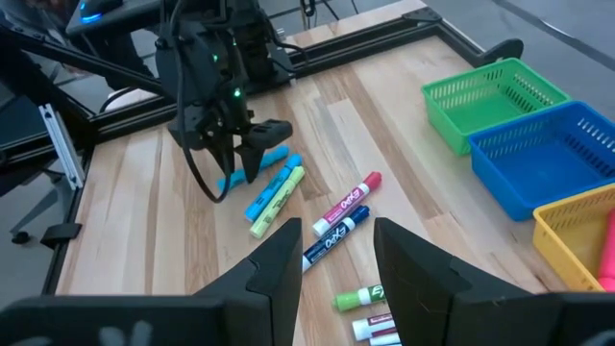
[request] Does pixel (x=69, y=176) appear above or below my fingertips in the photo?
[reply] Pixel (x=69, y=176) appears above the fingertips in the photo.
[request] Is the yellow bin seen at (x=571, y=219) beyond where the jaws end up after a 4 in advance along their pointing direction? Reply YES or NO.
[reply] YES
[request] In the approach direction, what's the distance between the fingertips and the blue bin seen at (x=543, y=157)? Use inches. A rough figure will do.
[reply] The approach-axis offset between the TCP and the blue bin seen at (x=543, y=157) is 12 in.
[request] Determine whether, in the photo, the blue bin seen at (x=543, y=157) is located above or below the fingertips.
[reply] The blue bin seen at (x=543, y=157) appears above the fingertips in the photo.
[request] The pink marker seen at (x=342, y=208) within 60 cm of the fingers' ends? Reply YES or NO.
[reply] YES
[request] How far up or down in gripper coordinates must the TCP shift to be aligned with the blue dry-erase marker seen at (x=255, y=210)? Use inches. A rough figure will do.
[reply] For the arm to point straight at the blue dry-erase marker seen at (x=255, y=210), its up/down shift in the gripper frame is 6 in down.
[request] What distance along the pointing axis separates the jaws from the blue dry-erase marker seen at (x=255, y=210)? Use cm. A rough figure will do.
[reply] The blue dry-erase marker seen at (x=255, y=210) lies ahead of the gripper tips, along the gripper axis, by 29 cm.
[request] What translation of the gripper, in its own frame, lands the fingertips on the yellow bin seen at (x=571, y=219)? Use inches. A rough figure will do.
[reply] The hand-frame displacement from the fingertips to the yellow bin seen at (x=571, y=219) is 11 in to the right, 4 in down and 8 in forward.
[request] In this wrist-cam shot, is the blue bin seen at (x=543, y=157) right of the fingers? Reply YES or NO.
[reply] YES
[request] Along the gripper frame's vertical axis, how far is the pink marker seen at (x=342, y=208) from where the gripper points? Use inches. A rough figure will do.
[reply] The TCP, moving up or down in the gripper's own frame to center on the pink marker seen at (x=342, y=208), needs to go 5 in down.
